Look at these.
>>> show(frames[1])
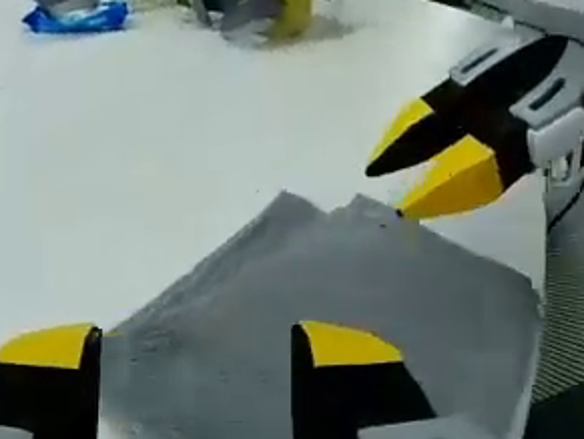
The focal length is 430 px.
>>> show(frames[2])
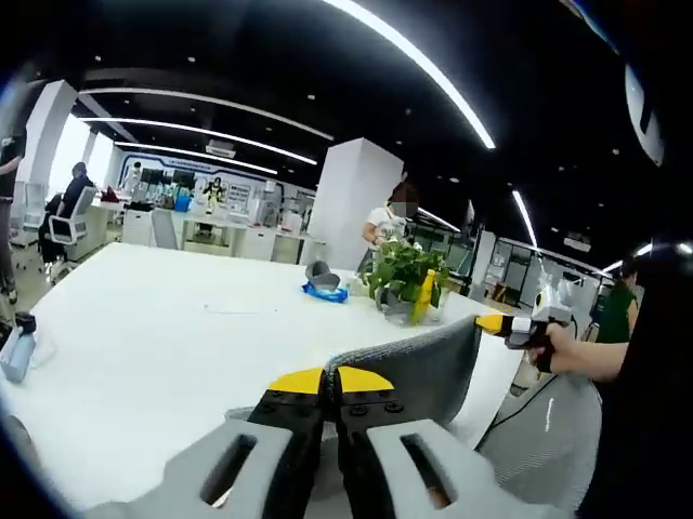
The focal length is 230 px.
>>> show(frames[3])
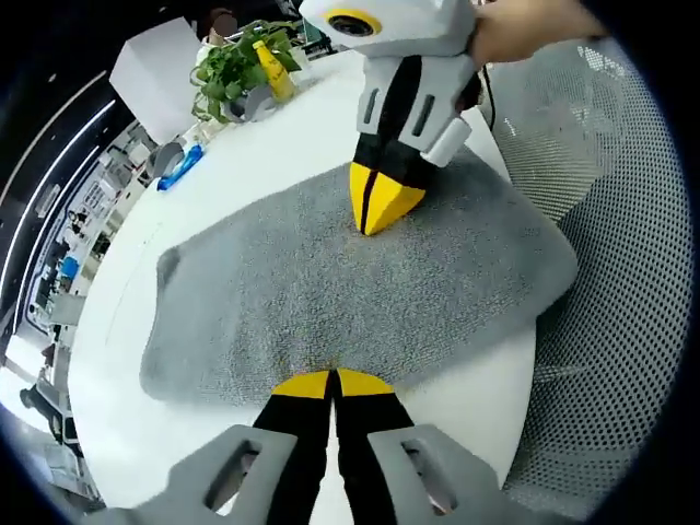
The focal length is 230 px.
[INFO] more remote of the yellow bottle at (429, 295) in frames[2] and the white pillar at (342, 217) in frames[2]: white pillar
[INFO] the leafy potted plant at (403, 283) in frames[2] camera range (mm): 848
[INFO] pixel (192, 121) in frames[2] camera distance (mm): 3432
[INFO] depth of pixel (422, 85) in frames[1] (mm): 600
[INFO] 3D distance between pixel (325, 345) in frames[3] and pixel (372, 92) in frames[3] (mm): 164
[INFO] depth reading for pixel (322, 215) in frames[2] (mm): 3966
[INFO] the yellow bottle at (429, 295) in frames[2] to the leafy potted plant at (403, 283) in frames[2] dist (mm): 111
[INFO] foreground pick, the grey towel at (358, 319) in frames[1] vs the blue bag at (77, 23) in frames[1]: grey towel
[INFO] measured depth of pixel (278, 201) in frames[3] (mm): 223
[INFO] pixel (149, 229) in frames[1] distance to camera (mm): 264
